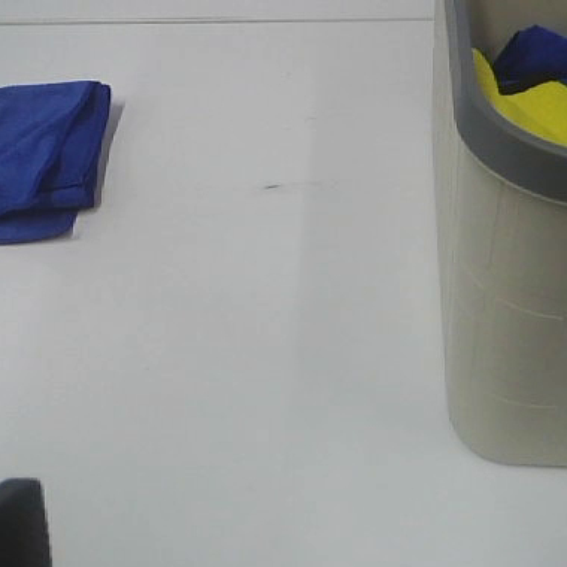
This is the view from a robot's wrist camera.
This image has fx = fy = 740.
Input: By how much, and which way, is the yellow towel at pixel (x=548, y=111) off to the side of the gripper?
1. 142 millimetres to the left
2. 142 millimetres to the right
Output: 2
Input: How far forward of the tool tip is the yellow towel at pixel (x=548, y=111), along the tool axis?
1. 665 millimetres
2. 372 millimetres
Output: 2
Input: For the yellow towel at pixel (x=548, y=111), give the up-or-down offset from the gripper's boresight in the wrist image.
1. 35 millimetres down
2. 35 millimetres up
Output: 2
